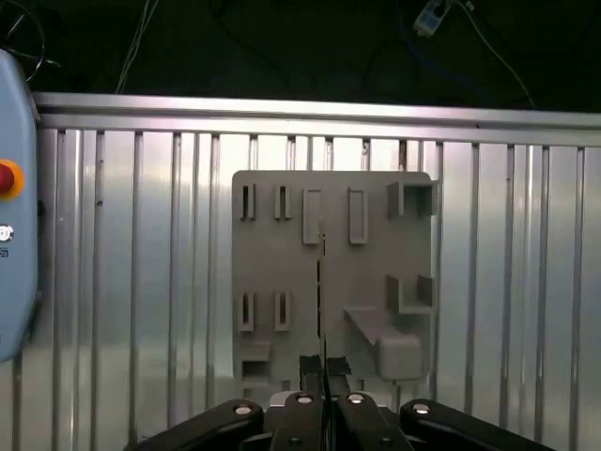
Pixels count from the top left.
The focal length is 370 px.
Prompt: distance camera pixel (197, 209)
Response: 390 millimetres

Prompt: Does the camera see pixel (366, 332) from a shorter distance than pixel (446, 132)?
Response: yes

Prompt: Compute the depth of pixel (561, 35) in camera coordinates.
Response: 1267 millimetres

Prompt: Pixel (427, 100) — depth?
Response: 1233 millimetres

